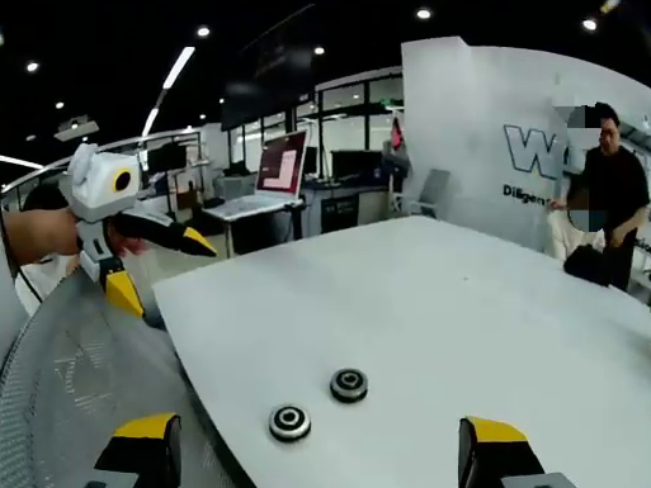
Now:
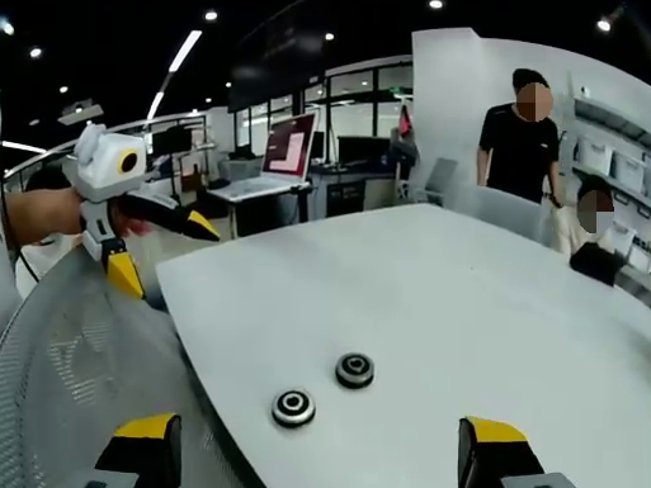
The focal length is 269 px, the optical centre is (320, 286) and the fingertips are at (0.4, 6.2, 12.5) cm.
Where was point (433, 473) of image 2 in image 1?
[429, 483]
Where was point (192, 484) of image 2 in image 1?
out of view
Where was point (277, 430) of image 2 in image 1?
[275, 444]
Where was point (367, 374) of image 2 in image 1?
[361, 389]
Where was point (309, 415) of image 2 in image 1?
[306, 430]
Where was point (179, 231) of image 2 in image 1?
[176, 248]
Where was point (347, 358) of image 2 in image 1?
[341, 373]
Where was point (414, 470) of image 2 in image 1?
[409, 481]
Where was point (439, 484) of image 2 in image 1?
out of view
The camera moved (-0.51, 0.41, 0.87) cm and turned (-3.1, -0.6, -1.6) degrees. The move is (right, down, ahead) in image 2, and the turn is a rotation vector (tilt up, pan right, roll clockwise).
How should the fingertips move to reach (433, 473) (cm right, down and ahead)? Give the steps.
Same point in image 1: (429, 483)
Lens distortion: too large to triangulate
Depth: about 18.5 cm
Right of the camera: about 10.2 cm
Down from the camera: about 17.0 cm
From the fingertips = (right, down, depth) - fingertips = (10.2, 17.0, 18.5) - (0.4, 6.2, 12.5) = (9.8, 10.8, 6.0) cm
Between the fingers? no
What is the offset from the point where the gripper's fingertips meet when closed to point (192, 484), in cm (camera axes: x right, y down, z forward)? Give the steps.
Same point in image 1: out of view, so can't triangulate
Depth: about 16.2 cm
Right of the camera: about -10.9 cm
Down from the camera: about 16.8 cm
From the fingertips = (right, down, depth) - fingertips = (-10.9, 16.8, 16.2) - (0.4, 6.2, 12.5) = (-11.3, 10.6, 3.7) cm
Between the fingers? no
